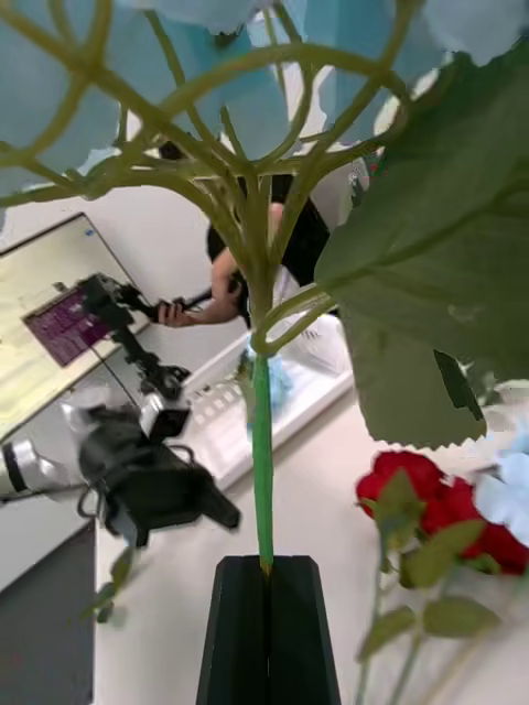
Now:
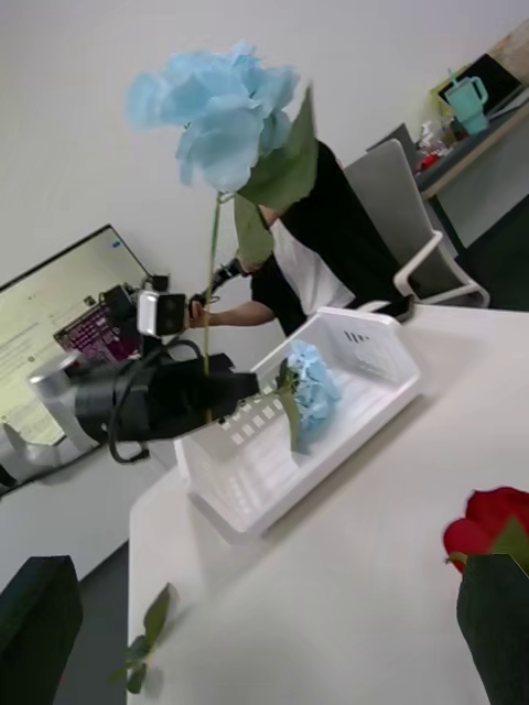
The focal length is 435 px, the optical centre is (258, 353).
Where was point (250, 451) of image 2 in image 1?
[211, 429]
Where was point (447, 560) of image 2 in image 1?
[357, 504]
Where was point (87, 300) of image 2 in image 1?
[58, 285]
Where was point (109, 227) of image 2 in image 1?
[82, 215]
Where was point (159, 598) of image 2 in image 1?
[124, 551]
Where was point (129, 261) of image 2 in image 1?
[101, 250]
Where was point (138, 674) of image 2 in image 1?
[106, 610]
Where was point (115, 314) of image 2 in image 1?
[90, 301]
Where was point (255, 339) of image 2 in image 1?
[221, 333]
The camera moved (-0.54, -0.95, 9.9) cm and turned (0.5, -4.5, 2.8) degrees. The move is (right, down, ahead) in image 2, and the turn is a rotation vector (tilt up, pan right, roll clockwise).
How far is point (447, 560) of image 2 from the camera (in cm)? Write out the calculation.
Same point in image 1: (357, 504)
Lens distortion: small
Corrected for the turn = (357, 504) rotated by (-0.5, 4.5, -2.8) degrees = (402, 506)
Parallax in y = 506 - 560 = -54 px
Pixels from centre = 506 - 353 = 153 px
Depth = (focal length * move down - pixels from centre * move ahead) / parallax = (435 * (-0.95) - 153 * 9.9) / (-54) = (-413.25 - 1514.7) / (-54) = -1927.95 / (-54) = 35.7 cm
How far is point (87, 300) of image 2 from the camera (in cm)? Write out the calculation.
Same point in image 1: (58, 285)
Lens distortion: small
Corrected for the turn = (58, 285) rotated by (-0.5, 4.5, -2.8) degrees = (95, 300)
Parallax in x = 95 - 87 = 8 px, too small to triangulate
Depth by eye: about 198.3 cm
